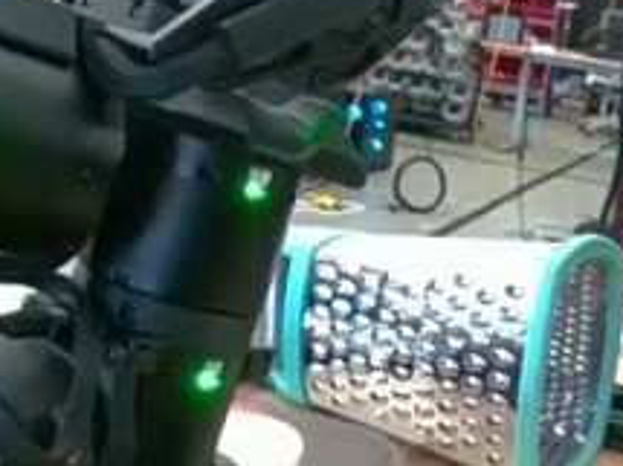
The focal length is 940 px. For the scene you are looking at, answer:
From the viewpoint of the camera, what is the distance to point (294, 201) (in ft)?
0.93

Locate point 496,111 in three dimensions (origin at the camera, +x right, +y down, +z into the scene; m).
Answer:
(1.025, -0.662, 5.166)

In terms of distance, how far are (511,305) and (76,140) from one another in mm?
306

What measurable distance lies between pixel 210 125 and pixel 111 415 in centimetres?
8.3

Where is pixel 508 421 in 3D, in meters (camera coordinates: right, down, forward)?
(0.109, 0.104, 0.503)

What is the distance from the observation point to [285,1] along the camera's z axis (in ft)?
0.82

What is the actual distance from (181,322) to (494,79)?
16.475 feet

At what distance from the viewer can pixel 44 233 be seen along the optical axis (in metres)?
0.25

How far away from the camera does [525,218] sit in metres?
4.13

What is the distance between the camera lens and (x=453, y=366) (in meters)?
0.52

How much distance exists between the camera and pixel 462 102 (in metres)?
5.09

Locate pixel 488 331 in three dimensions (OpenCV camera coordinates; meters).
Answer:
(0.097, 0.054, 0.506)

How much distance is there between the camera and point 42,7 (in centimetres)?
24.9

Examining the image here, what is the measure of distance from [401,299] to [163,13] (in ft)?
1.03

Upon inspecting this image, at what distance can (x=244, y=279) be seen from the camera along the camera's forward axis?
0.28 metres

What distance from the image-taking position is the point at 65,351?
279 millimetres
